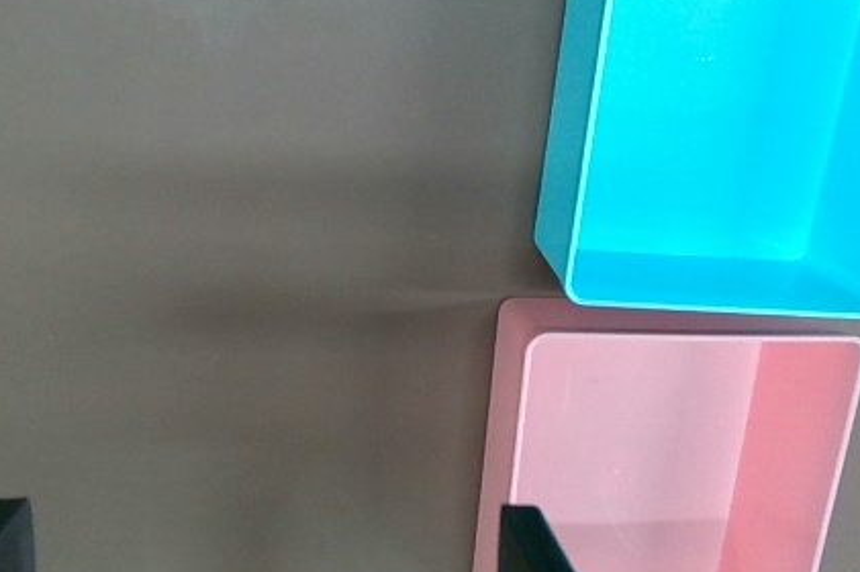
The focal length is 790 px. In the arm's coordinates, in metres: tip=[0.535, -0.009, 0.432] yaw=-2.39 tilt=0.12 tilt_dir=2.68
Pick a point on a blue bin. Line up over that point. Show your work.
Blue bin: at (575, 90)
Going straight down, the gripper lands at: (280, 185)
Error right in the picture: about 0.196 m
Error up in the picture: about 0.070 m
Picture right, in the arm's axes = (cos(yaw), sin(yaw)) = (cos(-2.39), sin(-2.39)) = (-0.731, -0.683)
Picture up, in the arm's axes = (-sin(yaw), cos(yaw)) = (0.683, -0.731)
Move = error right * picture right + error up * picture up = 0.196 * (-0.731, -0.683) + 0.070 * (0.683, -0.731) = (-0.095, -0.185) m
New position = tip + move = (0.535, -0.009) + (-0.095, -0.185) = (0.440, -0.194) m
Distance to move = sqrt((-0.095)^2 + (-0.185)^2) = 0.208 m
Lined up already (within 0.02 m)? 0.208 >= 0.02, so no
